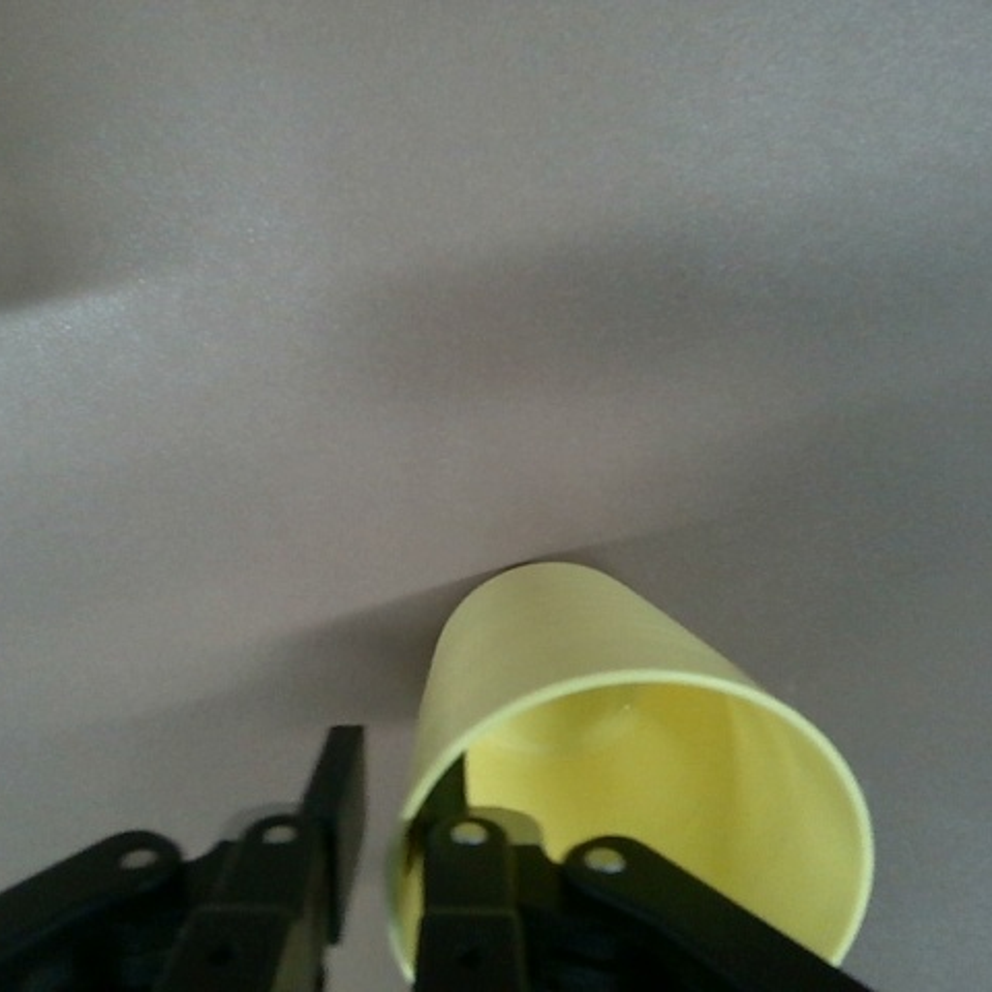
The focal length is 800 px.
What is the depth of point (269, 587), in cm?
19.9
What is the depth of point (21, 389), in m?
0.185
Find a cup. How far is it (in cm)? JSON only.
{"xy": [594, 722], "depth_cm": 20.6}
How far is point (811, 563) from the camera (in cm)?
20.2
